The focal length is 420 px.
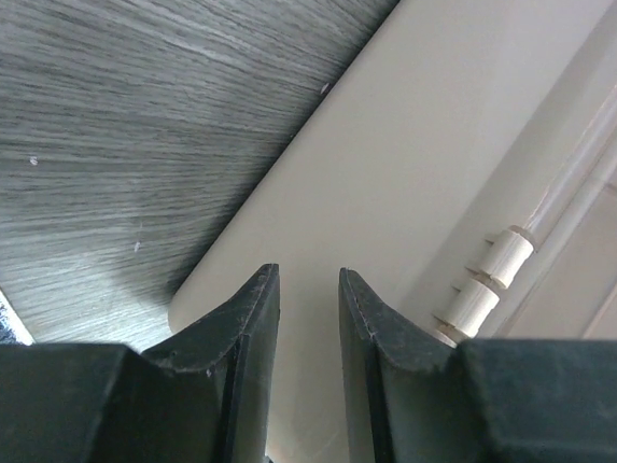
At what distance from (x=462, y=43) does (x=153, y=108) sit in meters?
0.127

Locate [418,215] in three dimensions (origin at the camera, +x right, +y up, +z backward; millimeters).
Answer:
(41, 6, -157)

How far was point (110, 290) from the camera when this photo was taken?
0.163m

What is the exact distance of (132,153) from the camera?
136 millimetres

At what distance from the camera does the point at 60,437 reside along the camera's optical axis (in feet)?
0.101

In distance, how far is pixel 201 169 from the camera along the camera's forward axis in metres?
0.166

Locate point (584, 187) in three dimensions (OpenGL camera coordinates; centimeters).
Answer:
(9.6, 1.5, -14.4)

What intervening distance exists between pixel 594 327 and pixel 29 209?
0.184 metres

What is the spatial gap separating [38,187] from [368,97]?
0.130 metres

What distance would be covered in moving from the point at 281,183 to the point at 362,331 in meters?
0.111

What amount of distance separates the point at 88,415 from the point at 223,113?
5.50 inches

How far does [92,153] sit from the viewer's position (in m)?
0.124

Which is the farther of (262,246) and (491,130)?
(262,246)

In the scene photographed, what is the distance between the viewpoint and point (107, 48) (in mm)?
110

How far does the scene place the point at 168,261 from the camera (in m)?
0.182

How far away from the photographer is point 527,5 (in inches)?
6.63

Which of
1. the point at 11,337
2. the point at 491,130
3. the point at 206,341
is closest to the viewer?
the point at 206,341

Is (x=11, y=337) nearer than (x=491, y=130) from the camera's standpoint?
Yes

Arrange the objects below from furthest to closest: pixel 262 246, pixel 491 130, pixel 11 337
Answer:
pixel 262 246 → pixel 491 130 → pixel 11 337

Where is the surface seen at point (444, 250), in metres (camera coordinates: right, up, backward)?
(0.048, -0.007, -0.149)

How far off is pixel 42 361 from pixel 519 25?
0.638 ft

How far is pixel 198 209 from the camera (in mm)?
178

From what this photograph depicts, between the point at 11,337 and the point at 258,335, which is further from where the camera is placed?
the point at 11,337
